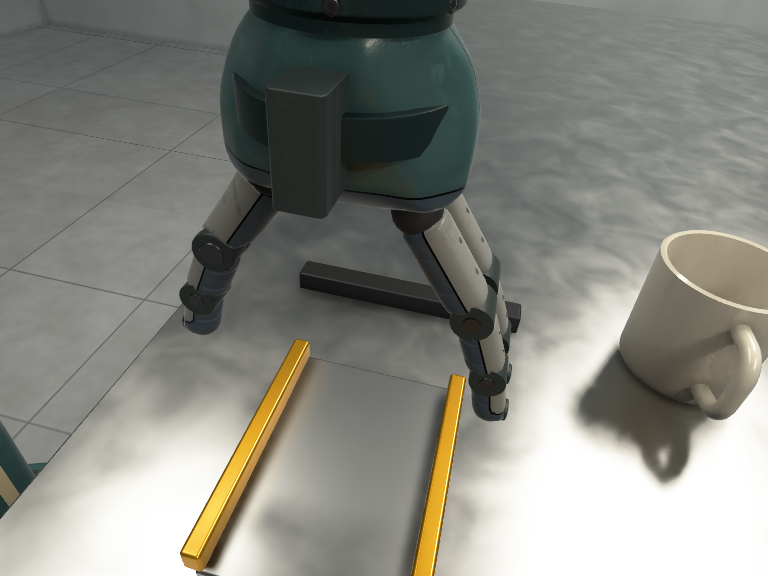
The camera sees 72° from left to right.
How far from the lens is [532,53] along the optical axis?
105.4 centimetres

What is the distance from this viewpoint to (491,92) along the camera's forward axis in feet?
2.804

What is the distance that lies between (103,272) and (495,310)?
6.272 feet

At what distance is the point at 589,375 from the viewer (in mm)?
385

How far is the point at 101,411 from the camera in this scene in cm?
33.3

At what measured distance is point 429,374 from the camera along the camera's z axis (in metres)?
0.375

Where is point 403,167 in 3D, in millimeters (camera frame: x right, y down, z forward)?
(5, -32, 140)

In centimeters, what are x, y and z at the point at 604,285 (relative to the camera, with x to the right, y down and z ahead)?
(19.6, -0.2, 47.1)

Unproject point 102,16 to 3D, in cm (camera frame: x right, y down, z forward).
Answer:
(-208.2, -200.8, 391.8)

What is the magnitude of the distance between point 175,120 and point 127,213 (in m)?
0.948

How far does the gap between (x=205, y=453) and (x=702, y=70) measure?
1159mm

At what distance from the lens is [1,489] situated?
2.252 feet

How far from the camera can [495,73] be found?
3.068 feet

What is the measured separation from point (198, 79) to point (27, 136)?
3.669 feet

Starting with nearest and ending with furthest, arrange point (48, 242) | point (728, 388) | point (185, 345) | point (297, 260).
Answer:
point (728, 388) → point (185, 345) → point (297, 260) → point (48, 242)

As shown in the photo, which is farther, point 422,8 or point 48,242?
point 48,242

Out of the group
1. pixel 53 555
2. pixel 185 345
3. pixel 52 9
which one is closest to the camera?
pixel 53 555

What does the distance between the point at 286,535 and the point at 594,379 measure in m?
0.243

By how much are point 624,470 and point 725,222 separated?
382mm

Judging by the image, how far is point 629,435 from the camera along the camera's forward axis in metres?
0.346

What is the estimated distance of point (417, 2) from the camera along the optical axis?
117 mm

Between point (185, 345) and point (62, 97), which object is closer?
point (185, 345)
